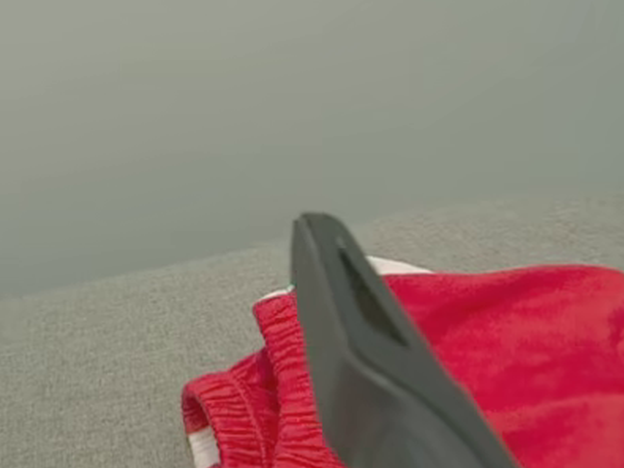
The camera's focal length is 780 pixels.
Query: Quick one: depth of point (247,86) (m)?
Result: ~0.700 metres
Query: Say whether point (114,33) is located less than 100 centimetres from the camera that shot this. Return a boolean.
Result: true
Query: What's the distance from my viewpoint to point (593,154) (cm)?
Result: ~84.8 centimetres
